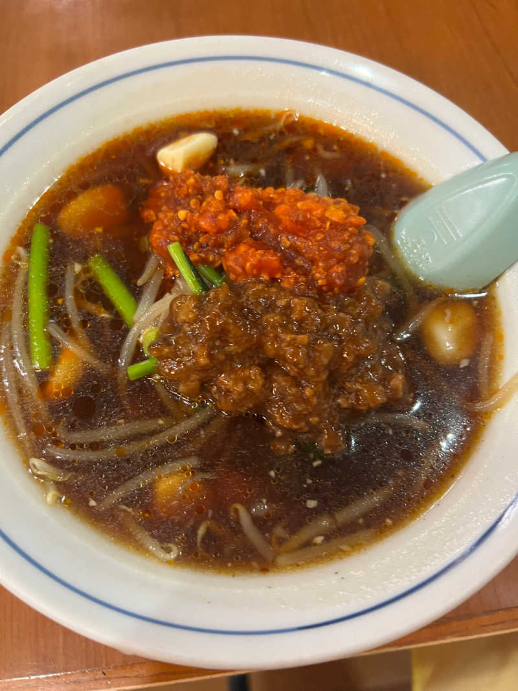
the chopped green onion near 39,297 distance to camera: 22.3 cm
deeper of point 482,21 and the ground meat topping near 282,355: point 482,21
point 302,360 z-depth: 19.4 cm
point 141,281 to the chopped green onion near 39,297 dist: 3.6 cm
